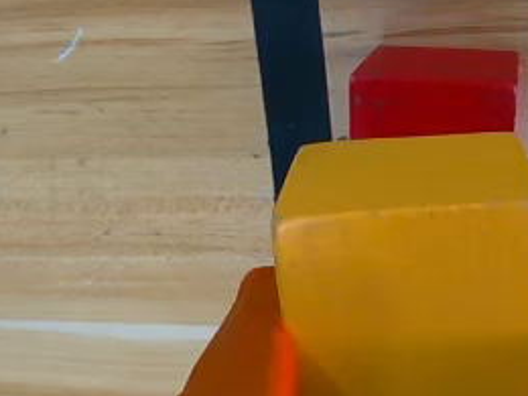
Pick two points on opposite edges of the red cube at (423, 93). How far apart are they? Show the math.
True size ≈ 3.9 cm
Endpoints: (350, 93), (514, 93)
Apparent size = 514 - 350 = 164 px
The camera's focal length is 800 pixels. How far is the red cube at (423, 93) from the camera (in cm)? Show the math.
Distance from the camera = focal length × true size / apparent size = 800 × 3.9 / 164 = 19.0 cm
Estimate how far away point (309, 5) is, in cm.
22.4
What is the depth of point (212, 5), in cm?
22.8
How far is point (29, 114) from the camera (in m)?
0.252
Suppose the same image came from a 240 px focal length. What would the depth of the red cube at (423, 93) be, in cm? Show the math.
Distance from the camera = focal length × true size / apparent size = 240 × 3.9 / 164 = 5.7 cm
